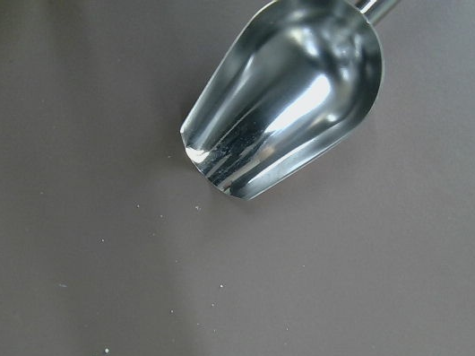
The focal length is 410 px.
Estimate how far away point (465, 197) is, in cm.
31.3
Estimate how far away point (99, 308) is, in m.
0.316
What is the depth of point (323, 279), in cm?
31.7
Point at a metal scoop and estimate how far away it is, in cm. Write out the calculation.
Pixel: (286, 94)
Edge pixels: (231, 45), (356, 125)
Size in the image = √((356 − 231)² + (125 − 45)²) = 148 px
Physical size ≈ 9.6 cm
Distance = focal length × physical size / size in the image = 410 × 9.6 / 148 = 26.6 cm
